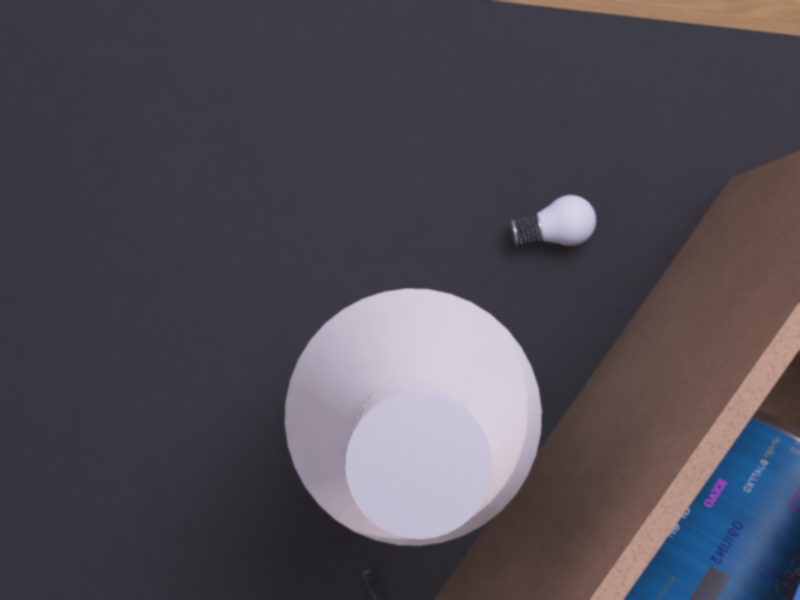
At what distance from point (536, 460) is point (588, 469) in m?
0.107

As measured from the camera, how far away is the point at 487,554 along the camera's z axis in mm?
509

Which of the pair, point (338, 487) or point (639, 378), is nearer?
point (338, 487)

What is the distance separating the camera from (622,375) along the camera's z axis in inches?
19.40

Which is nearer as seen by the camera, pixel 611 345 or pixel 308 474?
pixel 308 474

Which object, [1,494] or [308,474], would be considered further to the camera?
[1,494]

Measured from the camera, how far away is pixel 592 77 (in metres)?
0.557

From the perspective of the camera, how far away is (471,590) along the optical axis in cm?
49.1

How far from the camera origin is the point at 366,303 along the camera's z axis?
1.202ft

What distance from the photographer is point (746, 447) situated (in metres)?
0.466

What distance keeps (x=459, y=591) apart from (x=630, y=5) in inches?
32.96

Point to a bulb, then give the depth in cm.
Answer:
[557, 223], 53.7 cm

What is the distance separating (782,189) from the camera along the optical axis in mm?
445

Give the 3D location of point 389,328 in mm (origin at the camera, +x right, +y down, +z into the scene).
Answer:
(-3, 8, 346)

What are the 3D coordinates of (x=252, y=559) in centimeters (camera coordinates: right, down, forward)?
(-6.6, 11.5, 55.5)

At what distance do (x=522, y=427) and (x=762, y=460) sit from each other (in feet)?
0.484

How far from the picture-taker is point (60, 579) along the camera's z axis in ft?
1.821

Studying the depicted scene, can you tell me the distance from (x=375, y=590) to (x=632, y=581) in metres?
0.232
